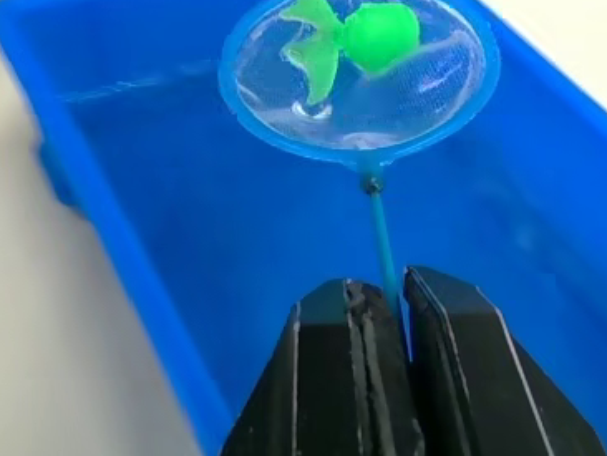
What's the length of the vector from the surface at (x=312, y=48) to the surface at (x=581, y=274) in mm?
173

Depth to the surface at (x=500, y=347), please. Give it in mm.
67

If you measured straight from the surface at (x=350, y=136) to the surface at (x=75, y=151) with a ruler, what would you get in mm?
114

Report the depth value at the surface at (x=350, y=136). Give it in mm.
161

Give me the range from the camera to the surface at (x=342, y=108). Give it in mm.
166

